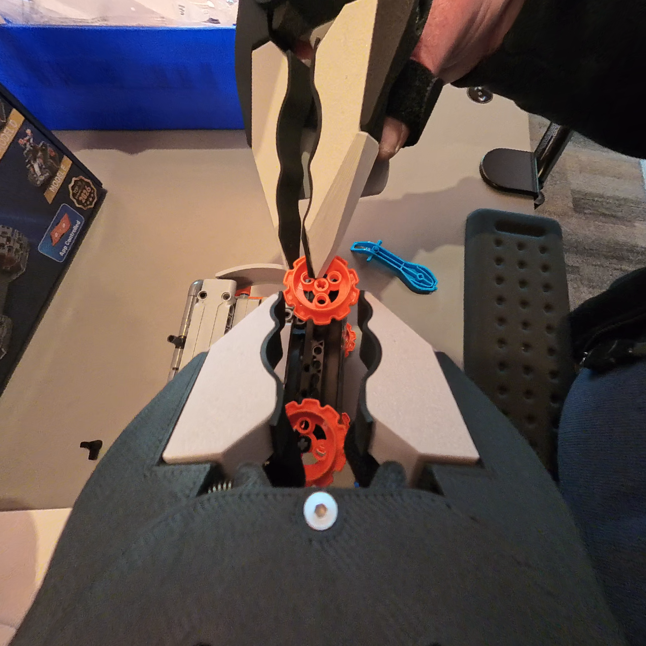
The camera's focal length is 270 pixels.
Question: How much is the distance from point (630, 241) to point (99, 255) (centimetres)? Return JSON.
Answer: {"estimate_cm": 228.2}

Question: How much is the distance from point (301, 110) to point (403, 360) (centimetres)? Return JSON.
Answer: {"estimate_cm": 12.6}

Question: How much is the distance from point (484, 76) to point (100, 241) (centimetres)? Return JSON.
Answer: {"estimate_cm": 36.5}

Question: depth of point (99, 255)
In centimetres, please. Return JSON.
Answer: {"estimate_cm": 28.5}

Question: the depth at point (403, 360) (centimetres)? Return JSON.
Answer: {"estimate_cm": 8.9}

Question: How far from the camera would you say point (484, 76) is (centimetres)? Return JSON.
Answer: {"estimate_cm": 16.9}

